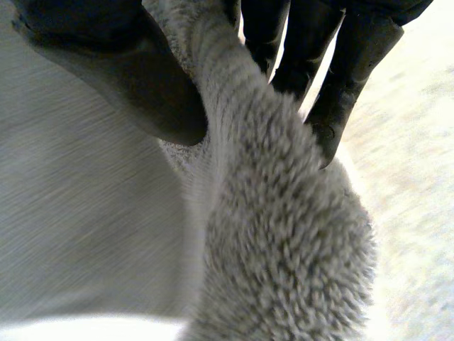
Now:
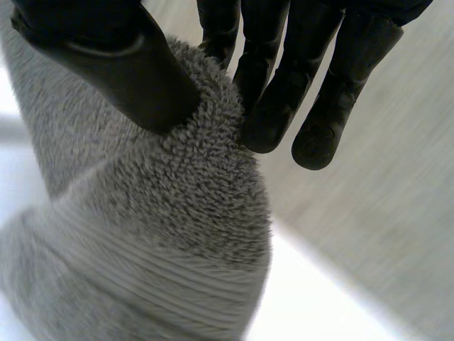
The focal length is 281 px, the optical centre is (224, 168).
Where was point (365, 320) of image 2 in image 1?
out of view
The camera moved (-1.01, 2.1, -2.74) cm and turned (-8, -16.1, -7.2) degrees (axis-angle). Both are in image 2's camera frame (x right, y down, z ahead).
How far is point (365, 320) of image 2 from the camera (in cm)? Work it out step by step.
Same point in image 1: out of view, so can't triangulate
Depth ~ 54.6 cm
